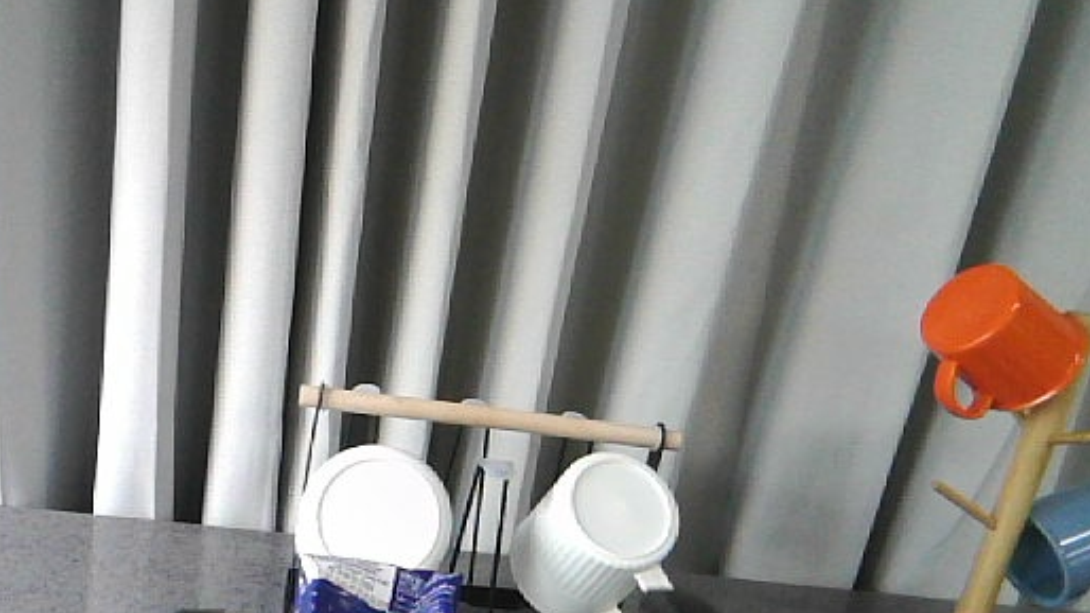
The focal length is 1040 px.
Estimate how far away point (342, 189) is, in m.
0.727
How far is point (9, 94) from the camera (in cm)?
69.7
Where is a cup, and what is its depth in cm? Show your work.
Pixel: (1018, 351)
Opposite edges: (936, 352), (1079, 320)
Size in the image = sqrt((1079 - 936)**2 + (352 - 320)**2) = 147 px
Physical size ~ 8.8 cm
Depth = focal length * physical size / size in the image = 1040 * 8.8 / 147 = 62.3 cm
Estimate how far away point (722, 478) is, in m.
0.885
